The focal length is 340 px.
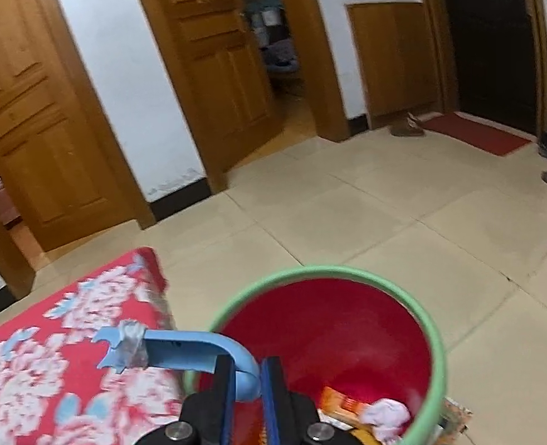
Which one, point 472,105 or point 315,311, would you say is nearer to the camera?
point 315,311

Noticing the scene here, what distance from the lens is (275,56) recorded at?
3897mm

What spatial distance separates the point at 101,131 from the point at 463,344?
1.757 meters

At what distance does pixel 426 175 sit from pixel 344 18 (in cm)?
111.5

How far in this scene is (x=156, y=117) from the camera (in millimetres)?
1628

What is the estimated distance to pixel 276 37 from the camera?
403.8cm

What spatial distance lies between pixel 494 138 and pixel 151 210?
2.134 metres

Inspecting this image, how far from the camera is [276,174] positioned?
1965 mm

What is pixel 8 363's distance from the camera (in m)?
0.326

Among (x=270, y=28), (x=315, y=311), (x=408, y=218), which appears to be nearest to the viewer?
(x=315, y=311)

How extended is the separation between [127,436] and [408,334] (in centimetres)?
27.3

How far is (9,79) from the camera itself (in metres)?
1.413

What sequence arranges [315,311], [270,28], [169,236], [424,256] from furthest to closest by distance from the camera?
[270,28] > [169,236] > [424,256] > [315,311]

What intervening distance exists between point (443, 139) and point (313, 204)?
3.429 ft

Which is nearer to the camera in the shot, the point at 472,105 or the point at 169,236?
the point at 169,236

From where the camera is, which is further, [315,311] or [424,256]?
[424,256]

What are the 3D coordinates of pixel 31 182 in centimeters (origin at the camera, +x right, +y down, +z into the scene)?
(-148.9, -31.8, 174.7)

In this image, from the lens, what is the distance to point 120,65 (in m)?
1.442

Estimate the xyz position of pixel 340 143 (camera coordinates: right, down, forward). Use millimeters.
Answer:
(434, -516, 2151)

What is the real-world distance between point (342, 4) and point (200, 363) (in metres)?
2.251

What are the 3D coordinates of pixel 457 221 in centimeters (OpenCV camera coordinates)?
(72.9, -2.9, 122.2)

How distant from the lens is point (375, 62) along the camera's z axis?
2.029 m

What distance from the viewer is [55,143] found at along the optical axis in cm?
166.5
